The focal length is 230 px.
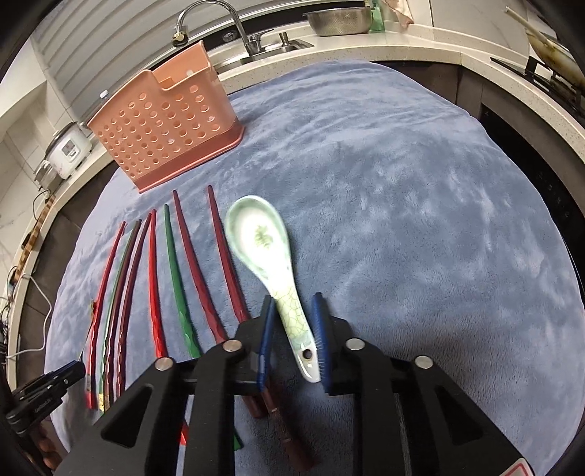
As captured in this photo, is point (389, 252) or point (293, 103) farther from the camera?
point (293, 103)

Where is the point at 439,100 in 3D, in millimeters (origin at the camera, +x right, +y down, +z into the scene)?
(206, -207, 221)

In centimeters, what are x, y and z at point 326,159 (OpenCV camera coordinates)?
(2.7, -7.3, 18.0)

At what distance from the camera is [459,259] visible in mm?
106

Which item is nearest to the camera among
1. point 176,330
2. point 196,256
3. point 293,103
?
point 176,330

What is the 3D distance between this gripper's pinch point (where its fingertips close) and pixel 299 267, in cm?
2.5

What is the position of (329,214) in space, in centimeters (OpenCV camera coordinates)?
(2.4, -2.1, 15.2)

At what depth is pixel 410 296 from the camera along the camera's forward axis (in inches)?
4.20

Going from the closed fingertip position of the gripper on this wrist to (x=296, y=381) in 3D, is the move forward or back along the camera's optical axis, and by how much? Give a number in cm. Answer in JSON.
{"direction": "back", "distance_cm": 2.7}

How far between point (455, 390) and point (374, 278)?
78mm

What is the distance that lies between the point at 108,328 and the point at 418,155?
1.049 feet

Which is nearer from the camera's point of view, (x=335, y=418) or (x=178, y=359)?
(x=335, y=418)

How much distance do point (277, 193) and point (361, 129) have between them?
0.354 feet

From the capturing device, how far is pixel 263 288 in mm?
137

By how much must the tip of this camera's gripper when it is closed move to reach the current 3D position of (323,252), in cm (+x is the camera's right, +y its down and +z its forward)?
(1.7, -3.3, 0.9)

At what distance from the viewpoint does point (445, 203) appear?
0.127 meters

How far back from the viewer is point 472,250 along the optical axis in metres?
0.106

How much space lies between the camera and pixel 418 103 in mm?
214

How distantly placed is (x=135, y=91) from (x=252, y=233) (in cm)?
22.1

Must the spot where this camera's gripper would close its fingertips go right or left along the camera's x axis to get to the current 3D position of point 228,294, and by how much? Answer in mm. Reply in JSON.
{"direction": "left", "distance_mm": 44}

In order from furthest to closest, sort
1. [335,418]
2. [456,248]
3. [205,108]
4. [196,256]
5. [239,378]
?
[205,108], [196,256], [456,248], [335,418], [239,378]

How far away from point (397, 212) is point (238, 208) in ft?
0.351

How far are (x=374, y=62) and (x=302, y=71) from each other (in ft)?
0.552

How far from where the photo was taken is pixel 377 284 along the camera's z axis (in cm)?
11.6

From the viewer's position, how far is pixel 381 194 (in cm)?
14.6

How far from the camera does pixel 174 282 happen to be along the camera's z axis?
15.7 centimetres

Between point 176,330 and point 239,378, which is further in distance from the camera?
point 176,330
